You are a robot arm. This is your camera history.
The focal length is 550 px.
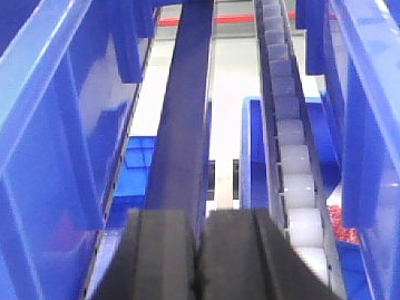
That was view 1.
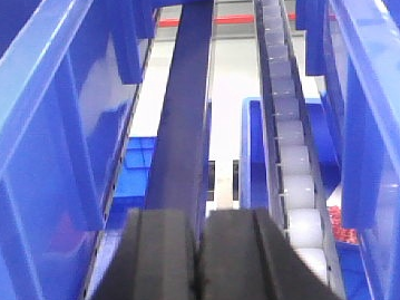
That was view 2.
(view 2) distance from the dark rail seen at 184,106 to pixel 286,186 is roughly 0.12 m
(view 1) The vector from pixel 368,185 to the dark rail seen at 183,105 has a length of 0.22 m.
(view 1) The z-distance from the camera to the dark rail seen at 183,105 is 0.48 m.
